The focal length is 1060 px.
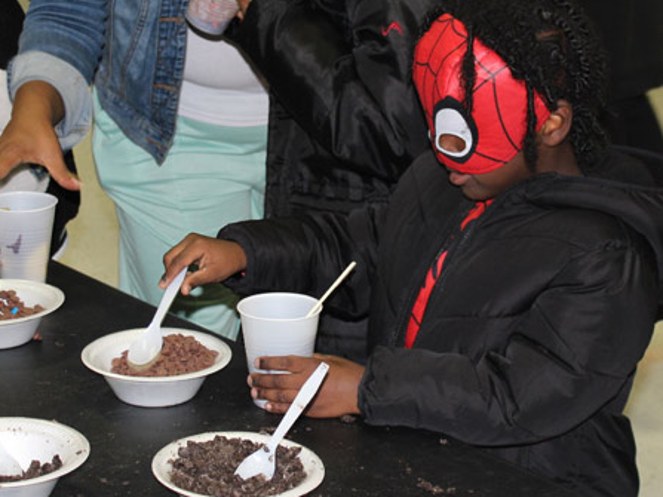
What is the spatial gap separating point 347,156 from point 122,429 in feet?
2.27

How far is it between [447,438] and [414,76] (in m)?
0.57

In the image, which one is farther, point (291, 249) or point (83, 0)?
point (83, 0)

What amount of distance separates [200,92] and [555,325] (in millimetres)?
1033

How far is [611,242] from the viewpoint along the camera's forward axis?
1379mm

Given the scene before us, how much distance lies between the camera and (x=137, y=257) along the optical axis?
2.26m

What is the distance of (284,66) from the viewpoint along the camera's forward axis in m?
1.81

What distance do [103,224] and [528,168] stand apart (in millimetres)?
3247

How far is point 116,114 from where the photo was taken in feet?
7.11

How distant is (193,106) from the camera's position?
2.12 meters

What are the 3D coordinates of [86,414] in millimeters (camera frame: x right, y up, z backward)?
(-302, -206, -1336)

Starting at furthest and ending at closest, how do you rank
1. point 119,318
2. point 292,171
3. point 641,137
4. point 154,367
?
1. point 641,137
2. point 292,171
3. point 119,318
4. point 154,367

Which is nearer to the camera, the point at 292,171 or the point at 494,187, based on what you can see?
the point at 494,187

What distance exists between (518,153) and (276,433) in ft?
1.91

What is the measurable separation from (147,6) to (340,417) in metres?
1.05

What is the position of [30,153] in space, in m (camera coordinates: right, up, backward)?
(-0.50, 0.16, -1.79)

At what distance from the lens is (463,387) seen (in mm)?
1311

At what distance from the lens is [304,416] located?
1.32 meters

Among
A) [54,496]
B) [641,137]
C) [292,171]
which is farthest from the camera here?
[641,137]

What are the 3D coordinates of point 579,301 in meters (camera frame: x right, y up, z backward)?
(0.32, -0.07, -1.34)

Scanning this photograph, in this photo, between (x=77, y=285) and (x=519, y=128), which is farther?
(x=77, y=285)

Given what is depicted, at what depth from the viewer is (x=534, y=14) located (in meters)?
1.48

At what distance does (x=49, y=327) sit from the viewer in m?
1.60
